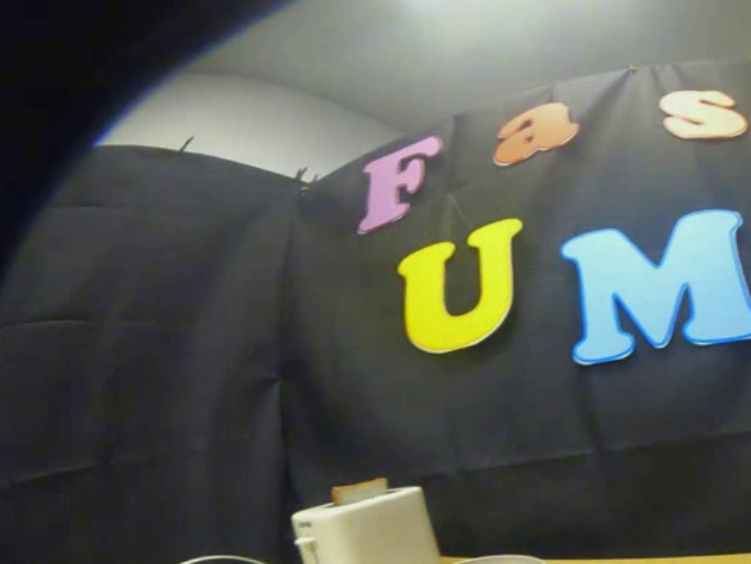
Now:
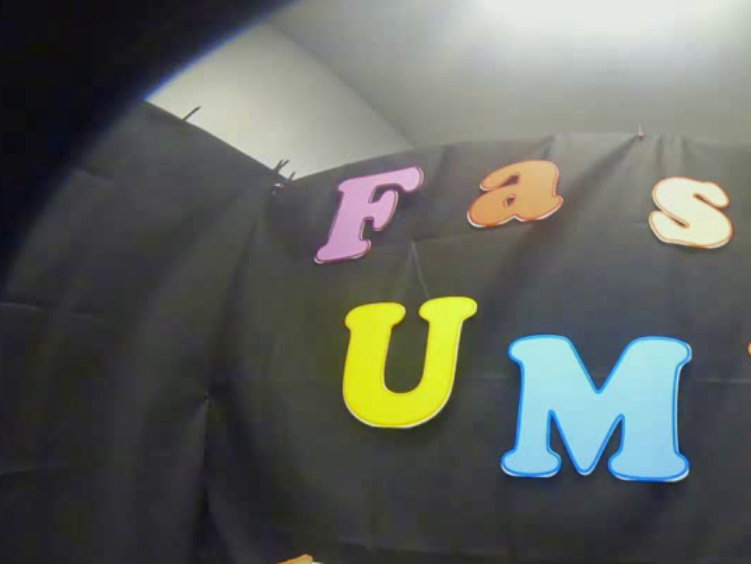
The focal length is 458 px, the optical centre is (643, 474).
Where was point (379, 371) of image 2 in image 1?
[439, 302]
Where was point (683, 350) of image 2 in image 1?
[732, 217]
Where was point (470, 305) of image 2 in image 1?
[515, 224]
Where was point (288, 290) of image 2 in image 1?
[337, 264]
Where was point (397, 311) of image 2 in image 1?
[447, 248]
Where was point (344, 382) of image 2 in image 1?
[406, 321]
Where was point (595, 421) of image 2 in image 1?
[660, 295]
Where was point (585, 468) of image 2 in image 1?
[660, 341]
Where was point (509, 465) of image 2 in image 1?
[582, 354]
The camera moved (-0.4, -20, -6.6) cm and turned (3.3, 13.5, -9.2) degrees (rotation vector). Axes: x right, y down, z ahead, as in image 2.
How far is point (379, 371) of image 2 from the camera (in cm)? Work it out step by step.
Match in image 1: (439, 302)
Lens distortion: too large to triangulate
Depth by eye ≈ 78.8 cm
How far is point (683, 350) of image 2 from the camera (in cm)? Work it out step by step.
Match in image 1: (732, 217)
Lens distortion: too large to triangulate
Depth by eye ≈ 81.5 cm
